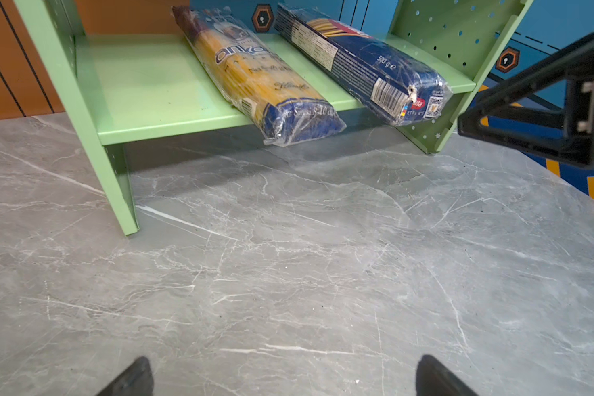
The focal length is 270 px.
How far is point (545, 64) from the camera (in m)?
0.195
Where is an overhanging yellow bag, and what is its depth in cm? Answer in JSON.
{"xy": [293, 116], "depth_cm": 21.0}
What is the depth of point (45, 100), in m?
0.429
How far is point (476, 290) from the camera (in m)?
0.323
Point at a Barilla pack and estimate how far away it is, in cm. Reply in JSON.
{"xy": [393, 83], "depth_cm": 26.3}
